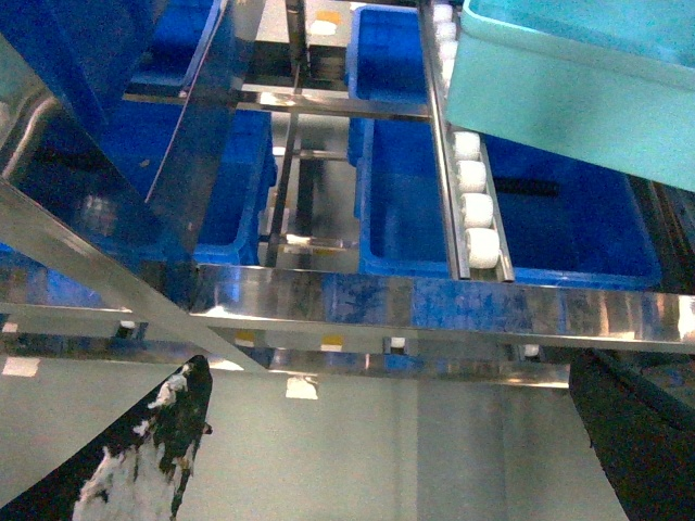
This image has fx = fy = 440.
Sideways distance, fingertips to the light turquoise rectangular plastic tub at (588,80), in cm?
Right: 16.1 cm
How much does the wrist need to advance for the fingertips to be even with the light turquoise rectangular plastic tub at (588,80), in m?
0.267 m
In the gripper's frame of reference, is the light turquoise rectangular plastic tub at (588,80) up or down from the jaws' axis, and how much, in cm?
Up: 2.7 cm
